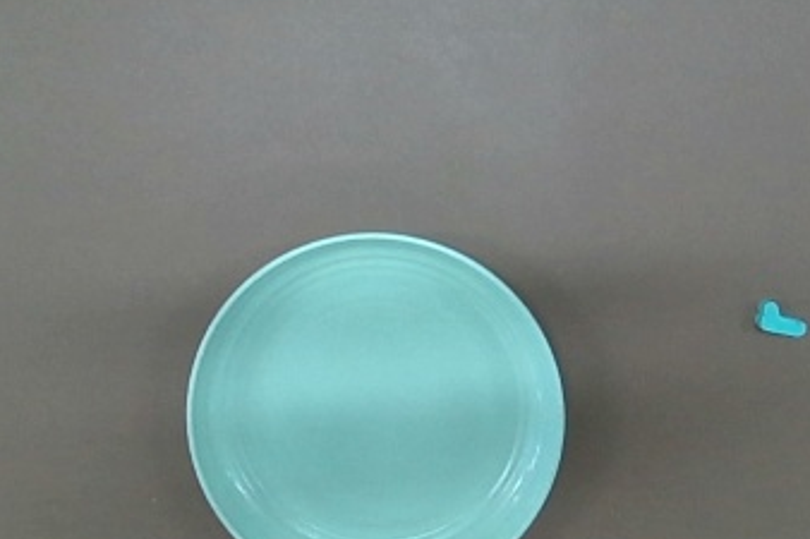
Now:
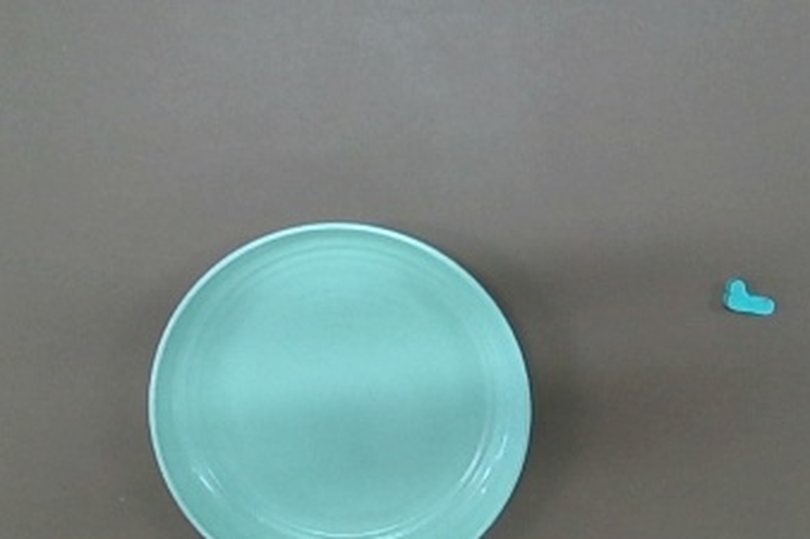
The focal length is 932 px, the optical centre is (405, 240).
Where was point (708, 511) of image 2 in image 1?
[734, 529]
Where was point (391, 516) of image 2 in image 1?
[422, 525]
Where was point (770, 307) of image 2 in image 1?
[802, 329]
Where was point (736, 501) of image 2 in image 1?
[763, 520]
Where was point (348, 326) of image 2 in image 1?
[386, 336]
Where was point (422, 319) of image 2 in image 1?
[460, 331]
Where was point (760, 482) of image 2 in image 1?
[787, 501]
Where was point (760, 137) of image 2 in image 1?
[798, 161]
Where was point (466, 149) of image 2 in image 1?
[508, 164]
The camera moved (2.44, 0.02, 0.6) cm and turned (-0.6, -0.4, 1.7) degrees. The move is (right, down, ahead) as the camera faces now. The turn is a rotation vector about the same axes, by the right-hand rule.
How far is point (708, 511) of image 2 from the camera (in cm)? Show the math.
Same point in image 1: (734, 529)
Lens distortion: small
Without the rotation = (734, 529) rotated by (0.6, 0.4, -1.7) degrees = (749, 509)
Shift in x = 749 - 708 = 41 px
Pixels from centre = 749 - 405 = 344 px
Depth = (focal length * move right - pixels from centre * move ahead) / shift = (932 * 2.44 - 344 * 0.6) / 41 = (2274.08 - 206.4) / 41 = 2067.68 / 41 = 50.4 cm
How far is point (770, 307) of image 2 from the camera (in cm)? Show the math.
Same point in image 1: (802, 329)
Lens distortion: small
Without the rotation = (802, 329) rotated by (0.6, 0.4, -1.7) degrees = (812, 307)
Shift in x = 812 - 770 = 42 px
Pixels from centre = 812 - 405 = 407 px
Depth = (focal length * move right - pixels from centre * move ahead) / shift = (932 * 2.44 - 407 * 0.6) / 42 = (2274.08 - 244.2) / 42 = 2029.88 / 42 = 48.3 cm
